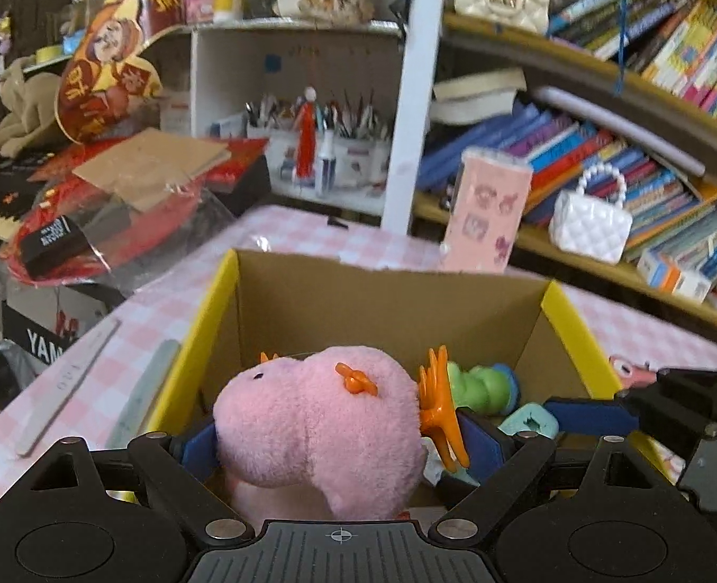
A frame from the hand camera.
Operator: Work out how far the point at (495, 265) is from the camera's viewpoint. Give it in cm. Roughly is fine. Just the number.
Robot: 44
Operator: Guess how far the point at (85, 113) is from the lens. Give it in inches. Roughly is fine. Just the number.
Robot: 22
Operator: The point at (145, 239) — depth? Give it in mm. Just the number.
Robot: 424
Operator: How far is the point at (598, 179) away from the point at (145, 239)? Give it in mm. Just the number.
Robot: 623
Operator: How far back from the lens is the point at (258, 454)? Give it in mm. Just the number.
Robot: 106
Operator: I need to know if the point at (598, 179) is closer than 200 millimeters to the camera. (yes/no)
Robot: No
